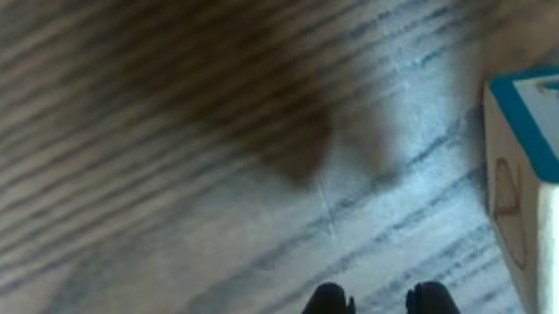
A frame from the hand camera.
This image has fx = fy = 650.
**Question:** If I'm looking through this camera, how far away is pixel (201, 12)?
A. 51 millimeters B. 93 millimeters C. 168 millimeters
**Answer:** B. 93 millimeters

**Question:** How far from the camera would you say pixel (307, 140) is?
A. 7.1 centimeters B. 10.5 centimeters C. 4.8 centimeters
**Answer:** B. 10.5 centimeters

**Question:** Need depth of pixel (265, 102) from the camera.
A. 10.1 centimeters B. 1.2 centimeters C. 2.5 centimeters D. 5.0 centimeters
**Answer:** A. 10.1 centimeters

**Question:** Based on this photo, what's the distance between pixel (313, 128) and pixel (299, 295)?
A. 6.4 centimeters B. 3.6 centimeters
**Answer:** B. 3.6 centimeters

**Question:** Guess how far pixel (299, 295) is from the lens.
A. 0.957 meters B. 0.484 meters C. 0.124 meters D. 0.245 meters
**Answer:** C. 0.124 meters

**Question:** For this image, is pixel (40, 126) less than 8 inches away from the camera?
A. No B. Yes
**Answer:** B. Yes

